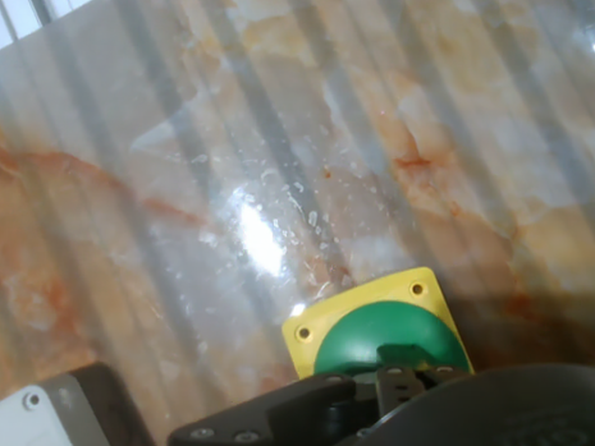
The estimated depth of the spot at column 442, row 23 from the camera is 321 millimeters.
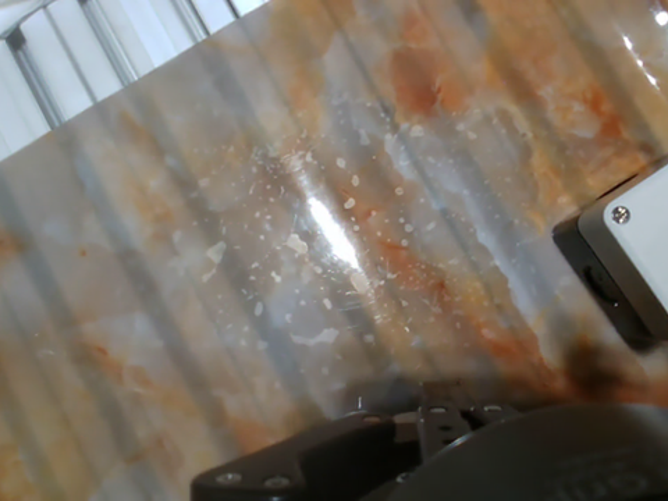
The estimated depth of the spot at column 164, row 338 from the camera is 333 millimeters.
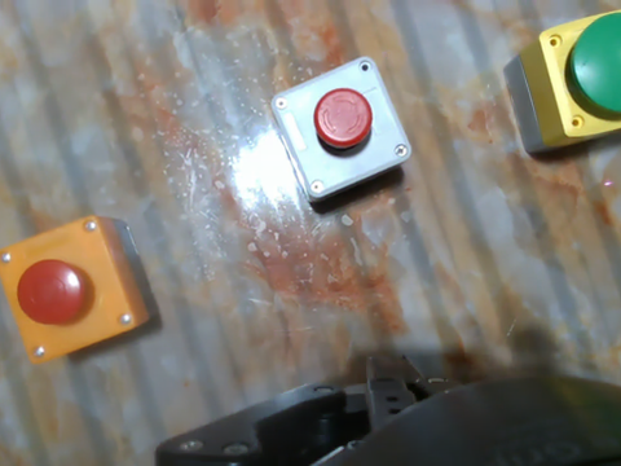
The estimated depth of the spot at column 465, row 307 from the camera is 441 millimeters.
